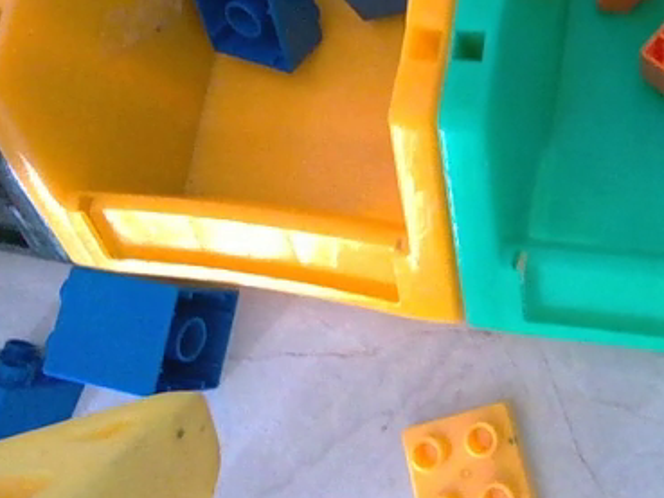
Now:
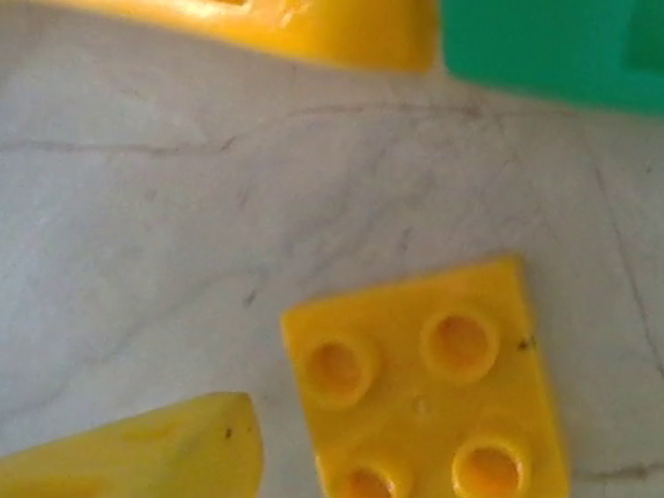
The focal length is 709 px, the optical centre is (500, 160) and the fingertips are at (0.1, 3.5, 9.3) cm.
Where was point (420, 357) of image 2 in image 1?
[464, 447]
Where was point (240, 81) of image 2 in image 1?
[379, 319]
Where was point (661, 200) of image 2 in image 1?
[575, 373]
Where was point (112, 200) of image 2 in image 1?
[320, 380]
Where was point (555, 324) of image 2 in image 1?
[528, 433]
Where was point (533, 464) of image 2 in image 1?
[516, 497]
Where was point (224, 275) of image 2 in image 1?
[372, 416]
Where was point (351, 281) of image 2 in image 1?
[433, 415]
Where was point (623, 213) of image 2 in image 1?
[558, 379]
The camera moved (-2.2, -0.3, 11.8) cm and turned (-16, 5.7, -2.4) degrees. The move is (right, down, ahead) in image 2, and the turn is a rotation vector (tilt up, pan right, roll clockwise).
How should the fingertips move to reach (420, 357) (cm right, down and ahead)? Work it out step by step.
Match in image 1: (464, 447)
Lens distortion: small
With the camera's turn undone = (464, 447) rotated by (16, -5.7, 2.4) degrees = (390, 234)
Parallax in y = 234 - 357 = -123 px
Pixels from centre = 234 - 160 = 74 px
Depth = (focal length * move down - pixels from centre * move ahead) / parallax = (709 * (-0.3) - 74 * 11.8) / (-123) = (-212.7 - 873.2) / (-123) = -1085.9 / (-123) = 8.8 cm
Right of the camera = (x - centre x) * depth / focal length = (420 - 500) * 8.8 / 709 = -1.0 cm
Down from the camera = (y - centre y) * depth / focal length = (357 - 160) * 8.8 / 709 = 2.4 cm
From the fingertips = (right, down, depth) - fingertips = (-1.0, 2.4, 8.8) - (0.1, 3.5, 9.3) = (-1.1, -1.1, -0.5) cm
Is that point where the fingertips would close? maybe
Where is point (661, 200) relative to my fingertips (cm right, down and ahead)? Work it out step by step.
Match in image 1: (575, 373)
Lens distortion: small
With the camera's turn undone = (575, 373) rotated by (16, -5.7, 2.4) degrees = (498, 170)
Parallax in x = 498 - 661 = -163 px
Pixels from centre = 498 - 500 = -2 px
Depth = (focal length * move right - pixels from centre * move ahead) / parallax = (709 * (-2.2) - (-2) * 11.8) / (-163) = (-1559.8 - (-23.6)) / (-163) = -1536.2 / (-163) = 9.4 cm
Right of the camera = (x - centre x) * depth / focal length = (661 - 500) * 9.4 / 709 = 2.1 cm
Down from the camera = (y - centre y) * depth / focal length = (200 - 160) * 9.4 / 709 = 0.5 cm
From the fingertips = (right, down, depth) - fingertips = (2.1, 0.5, 9.4) - (0.1, 3.5, 9.3) = (2.0, -3.0, 0.1) cm
Is that point where the fingertips would close? no
